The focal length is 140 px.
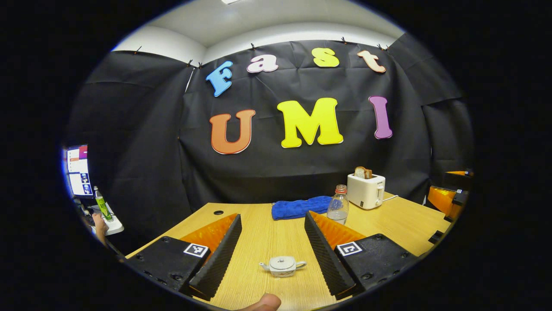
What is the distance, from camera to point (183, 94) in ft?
2.661

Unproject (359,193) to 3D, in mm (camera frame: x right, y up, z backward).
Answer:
(396, -181, -531)

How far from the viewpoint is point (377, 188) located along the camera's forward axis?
441 millimetres

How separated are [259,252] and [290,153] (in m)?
0.542

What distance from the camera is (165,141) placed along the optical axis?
691 mm

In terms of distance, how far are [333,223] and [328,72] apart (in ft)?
3.269

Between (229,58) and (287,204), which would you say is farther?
(229,58)

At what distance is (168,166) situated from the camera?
27.48 inches

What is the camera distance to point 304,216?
538mm

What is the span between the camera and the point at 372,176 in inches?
21.09

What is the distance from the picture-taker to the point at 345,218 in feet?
0.905

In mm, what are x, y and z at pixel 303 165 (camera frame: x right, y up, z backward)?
(154, -39, -703)

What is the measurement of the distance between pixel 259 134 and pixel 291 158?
234 mm

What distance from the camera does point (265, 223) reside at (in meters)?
0.506

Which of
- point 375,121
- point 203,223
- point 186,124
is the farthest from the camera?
point 186,124

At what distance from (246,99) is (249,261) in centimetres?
91.1

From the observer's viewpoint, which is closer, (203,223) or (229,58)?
(203,223)

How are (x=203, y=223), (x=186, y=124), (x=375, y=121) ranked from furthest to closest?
1. (x=186, y=124)
2. (x=375, y=121)
3. (x=203, y=223)

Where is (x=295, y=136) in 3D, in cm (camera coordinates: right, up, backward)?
(11.7, 13.2, -71.7)

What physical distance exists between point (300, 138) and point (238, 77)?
673 mm

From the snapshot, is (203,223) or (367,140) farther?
(367,140)

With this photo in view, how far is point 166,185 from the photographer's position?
0.664m

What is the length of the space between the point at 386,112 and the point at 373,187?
1.831ft
